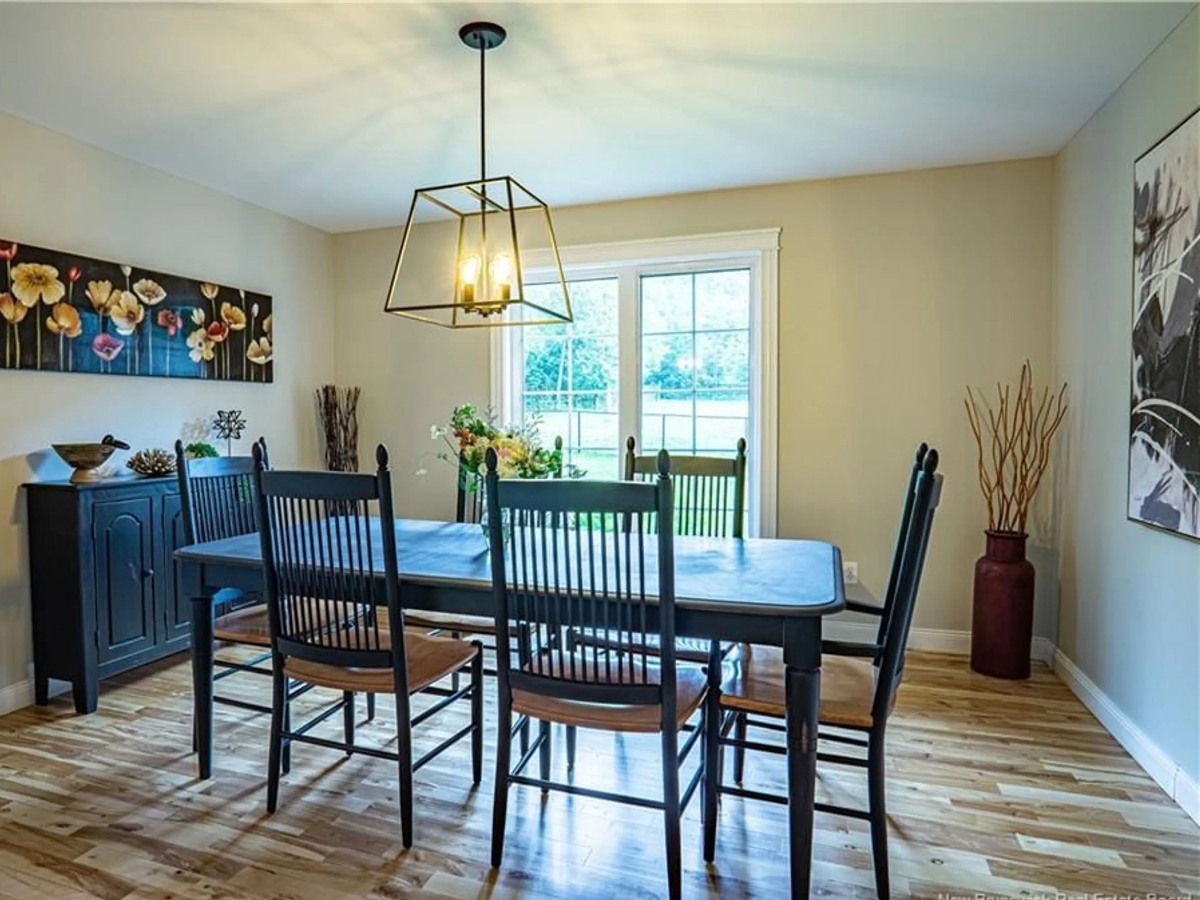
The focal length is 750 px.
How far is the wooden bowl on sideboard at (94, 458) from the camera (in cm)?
327.1
